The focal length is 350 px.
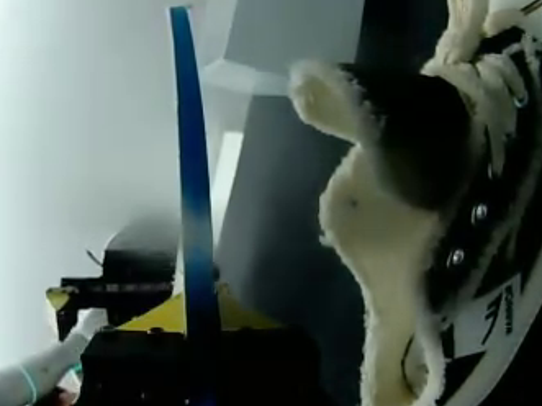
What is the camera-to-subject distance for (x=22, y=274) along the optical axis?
4.481ft

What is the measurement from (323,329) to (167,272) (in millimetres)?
161

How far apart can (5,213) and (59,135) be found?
483 millimetres

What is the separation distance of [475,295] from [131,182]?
60.83 inches

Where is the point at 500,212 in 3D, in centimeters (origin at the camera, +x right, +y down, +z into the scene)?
(8.6, 0.5, 10.8)

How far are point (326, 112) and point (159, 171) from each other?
4.838 ft

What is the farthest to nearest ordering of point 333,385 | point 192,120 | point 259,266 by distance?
point 259,266 → point 333,385 → point 192,120

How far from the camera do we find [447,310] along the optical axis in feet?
0.373

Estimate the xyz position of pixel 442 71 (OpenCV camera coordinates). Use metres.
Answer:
(0.075, -0.052, 0.125)

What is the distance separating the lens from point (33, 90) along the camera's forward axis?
1.230m

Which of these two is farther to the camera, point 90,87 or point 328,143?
point 90,87

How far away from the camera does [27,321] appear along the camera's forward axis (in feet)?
4.586

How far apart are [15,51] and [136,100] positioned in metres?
0.655

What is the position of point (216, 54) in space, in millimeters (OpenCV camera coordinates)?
(-97, -282, 612)

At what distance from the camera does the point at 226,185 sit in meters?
1.372

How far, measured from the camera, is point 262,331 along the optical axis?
0.085m

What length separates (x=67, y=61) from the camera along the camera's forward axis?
125.4cm

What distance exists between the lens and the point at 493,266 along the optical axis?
0.370ft

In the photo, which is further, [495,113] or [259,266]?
[259,266]

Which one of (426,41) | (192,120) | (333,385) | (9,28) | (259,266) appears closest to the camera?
(192,120)

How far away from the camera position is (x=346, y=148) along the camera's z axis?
0.348 m

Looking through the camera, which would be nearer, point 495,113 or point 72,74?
point 495,113

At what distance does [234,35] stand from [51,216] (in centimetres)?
148.2
